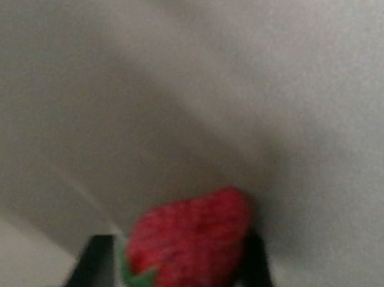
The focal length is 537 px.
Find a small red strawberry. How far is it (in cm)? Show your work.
Pixel: (189, 246)
Endpoints: (153, 209), (234, 286)
Span in the image = √((234 − 153)² + (286 − 209)²) = 112 px
Physical span ≈ 2.9 cm
Distance from the camera = focal length × physical span ÷ span in the image = 537 × 2.9 ÷ 112 = 13.9 cm
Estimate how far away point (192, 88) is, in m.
0.14
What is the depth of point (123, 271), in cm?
13.7
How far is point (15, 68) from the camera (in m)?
0.14
